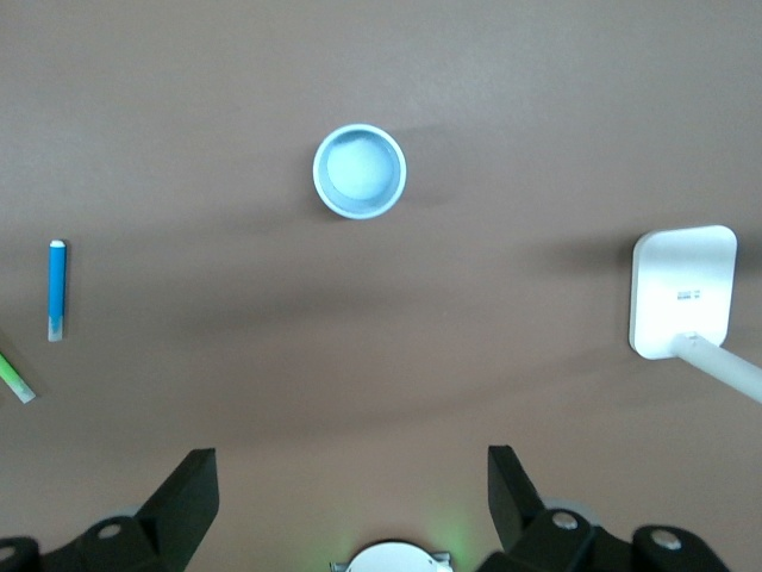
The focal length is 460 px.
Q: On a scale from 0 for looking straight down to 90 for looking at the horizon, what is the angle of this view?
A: 17°
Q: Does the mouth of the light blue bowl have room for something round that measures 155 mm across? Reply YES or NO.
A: NO
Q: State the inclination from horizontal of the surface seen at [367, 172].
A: 8°
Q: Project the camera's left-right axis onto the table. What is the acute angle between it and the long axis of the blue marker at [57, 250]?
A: 76°
